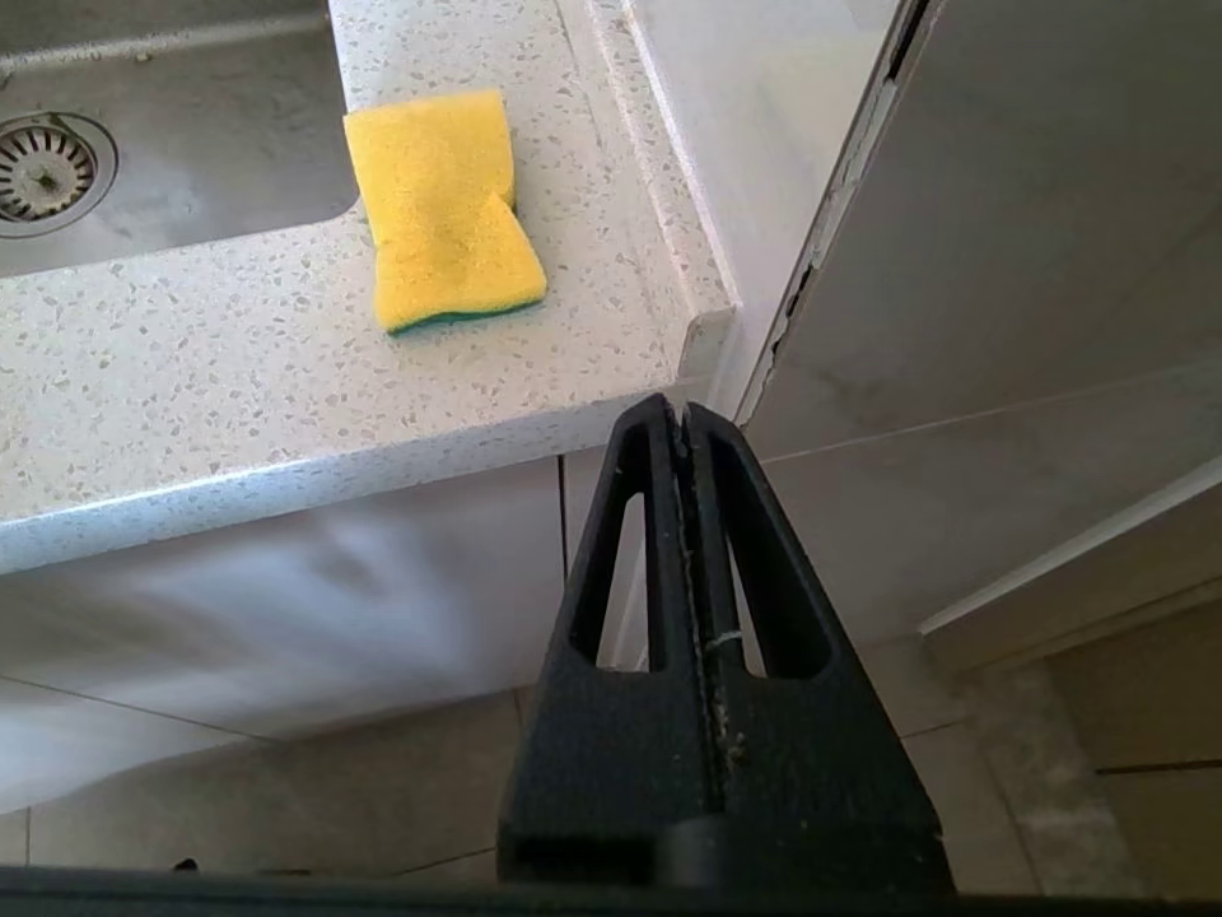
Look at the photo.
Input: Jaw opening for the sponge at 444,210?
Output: My estimate is 5.5 cm.
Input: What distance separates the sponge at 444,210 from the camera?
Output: The depth is 30.5 cm.
